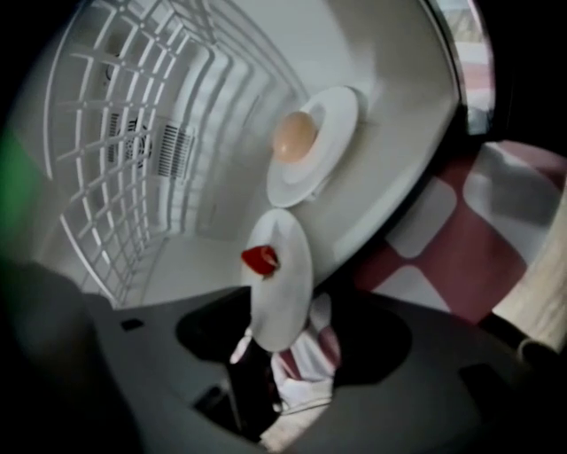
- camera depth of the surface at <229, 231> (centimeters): 29
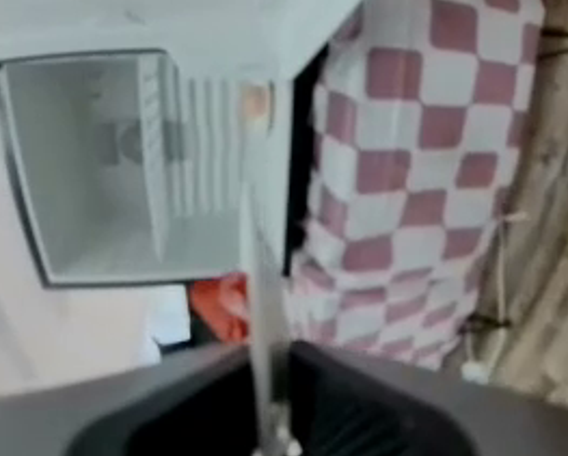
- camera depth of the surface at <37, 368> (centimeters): 318
